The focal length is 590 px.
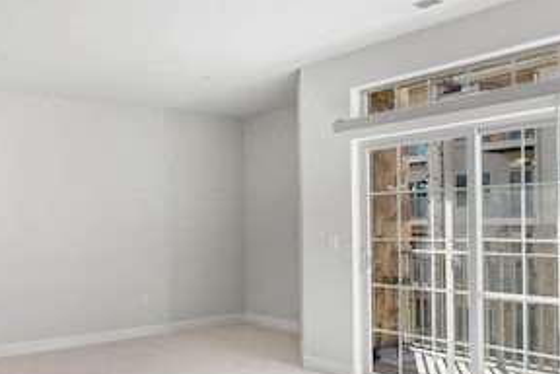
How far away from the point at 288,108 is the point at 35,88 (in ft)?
10.2

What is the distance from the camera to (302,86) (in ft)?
18.6

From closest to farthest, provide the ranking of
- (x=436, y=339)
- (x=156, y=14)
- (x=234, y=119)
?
1. (x=156, y=14)
2. (x=436, y=339)
3. (x=234, y=119)

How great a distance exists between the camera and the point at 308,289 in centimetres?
556

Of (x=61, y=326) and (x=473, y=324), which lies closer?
(x=473, y=324)

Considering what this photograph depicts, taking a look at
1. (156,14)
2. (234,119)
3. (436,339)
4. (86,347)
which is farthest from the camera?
(234,119)

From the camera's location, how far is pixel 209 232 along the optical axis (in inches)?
299

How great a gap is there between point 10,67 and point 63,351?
2952 millimetres

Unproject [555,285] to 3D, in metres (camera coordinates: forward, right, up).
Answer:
(4.29, 1.72, -0.66)

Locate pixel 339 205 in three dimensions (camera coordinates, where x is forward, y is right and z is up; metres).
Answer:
(5.35, 0.47, -0.17)

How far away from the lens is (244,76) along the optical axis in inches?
234

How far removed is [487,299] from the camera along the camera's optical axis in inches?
181

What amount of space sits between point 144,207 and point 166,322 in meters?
1.44

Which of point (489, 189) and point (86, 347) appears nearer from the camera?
point (489, 189)

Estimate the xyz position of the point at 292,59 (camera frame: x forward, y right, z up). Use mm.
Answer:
(5444, 65, 1108)

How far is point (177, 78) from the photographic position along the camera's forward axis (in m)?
5.84

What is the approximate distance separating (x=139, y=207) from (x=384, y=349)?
3245 mm

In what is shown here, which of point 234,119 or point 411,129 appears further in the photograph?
point 234,119

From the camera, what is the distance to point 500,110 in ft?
14.7

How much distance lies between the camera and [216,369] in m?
5.36

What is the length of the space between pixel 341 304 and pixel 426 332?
0.72 meters

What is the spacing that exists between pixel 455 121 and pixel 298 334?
11.1 ft

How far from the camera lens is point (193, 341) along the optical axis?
655 centimetres
